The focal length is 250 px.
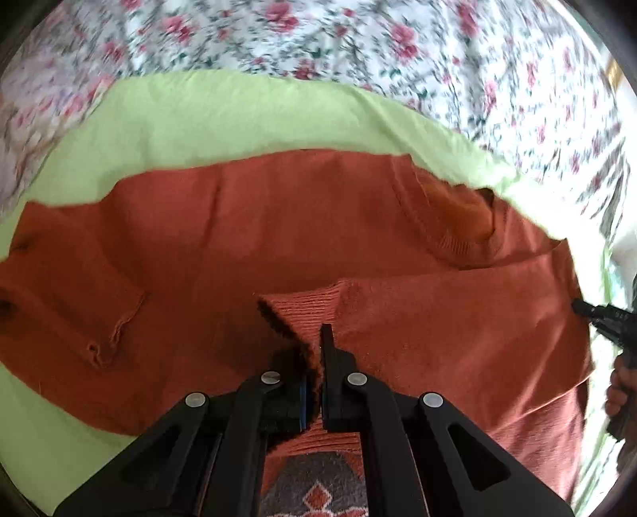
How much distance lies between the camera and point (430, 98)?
0.24m

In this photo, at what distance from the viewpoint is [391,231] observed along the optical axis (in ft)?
0.63

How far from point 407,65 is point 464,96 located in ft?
0.31

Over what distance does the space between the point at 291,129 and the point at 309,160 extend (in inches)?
2.20

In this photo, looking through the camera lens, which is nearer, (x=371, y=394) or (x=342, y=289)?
(x=371, y=394)

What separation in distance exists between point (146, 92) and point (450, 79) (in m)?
0.39

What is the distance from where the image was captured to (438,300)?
17.7 centimetres

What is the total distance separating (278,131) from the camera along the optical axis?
21.2 centimetres

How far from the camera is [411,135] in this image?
0.800ft

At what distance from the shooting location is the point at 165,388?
10.7 cm

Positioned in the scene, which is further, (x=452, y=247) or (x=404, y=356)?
(x=452, y=247)

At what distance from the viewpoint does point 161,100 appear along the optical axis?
0.20 m

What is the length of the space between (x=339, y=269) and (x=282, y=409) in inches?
4.55

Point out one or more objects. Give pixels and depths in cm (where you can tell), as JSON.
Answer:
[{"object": "sweater", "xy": [279, 223], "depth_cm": 17.3}, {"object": "floral bedcover", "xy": [358, 44]}]

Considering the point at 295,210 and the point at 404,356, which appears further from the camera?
the point at 295,210

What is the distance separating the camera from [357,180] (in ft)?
0.64

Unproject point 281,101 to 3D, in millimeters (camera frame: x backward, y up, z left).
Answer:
(-222, 180, 36)

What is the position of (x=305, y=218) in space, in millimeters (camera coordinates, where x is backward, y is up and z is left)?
(-178, 35, 7)
